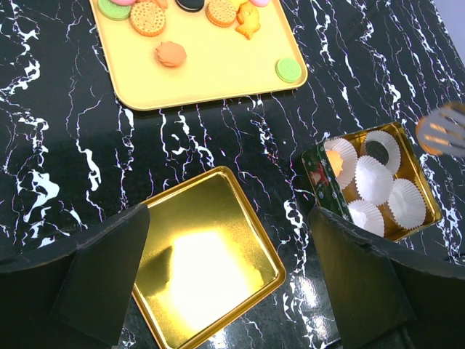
Q: If the picture were reflected across its vertical centre line, is the orange cookie located at (147,18) then to the right or left of the green cookie located at (288,68)?
A: right
Q: If the orange cookie located at (147,18) must end up exactly halfway across the photo, which way does it travel, left or right?
A: right
